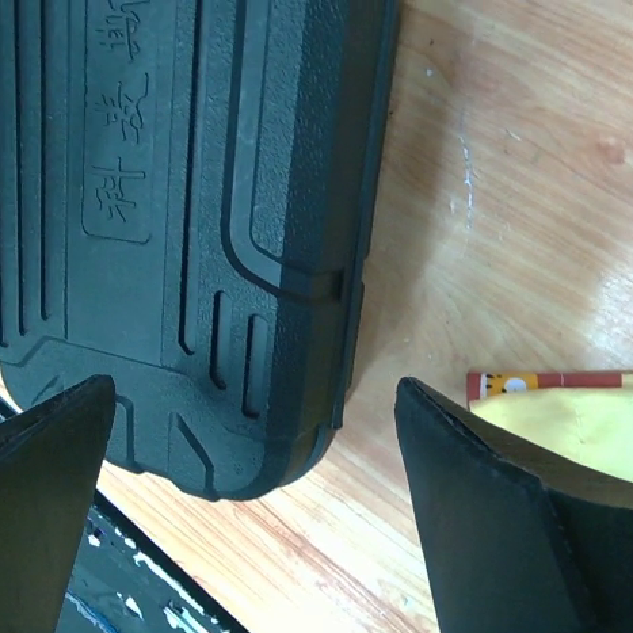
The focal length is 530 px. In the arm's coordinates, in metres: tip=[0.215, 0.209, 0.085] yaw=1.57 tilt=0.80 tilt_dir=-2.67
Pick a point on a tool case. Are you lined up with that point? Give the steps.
Tool case: at (178, 176)
Spot straight below the gripper: (261, 385)
Error right in the image ≈ -0.027 m
Error up in the image ≈ 0.060 m
Image right, in the arm's axes = (cos(yaw), sin(yaw)) = (cos(1.57), sin(1.57)) = (0.001, 1.000)
Image up, in the arm's axes = (-sin(yaw), cos(yaw)) = (-1.000, 0.001)
Move = error right × image right + error up × image up = -0.027 × (0.001, 1.000) + 0.060 × (-1.000, 0.001) = (-0.060, -0.027) m
Target = tip + move = (0.215, 0.209) + (-0.060, -0.027) = (0.155, 0.182) m
Length of the move = √((-0.060)² + (-0.027)²) = 0.066 m
Lined up (within 0.02 m)? 0.066 ≥ 0.02, so no
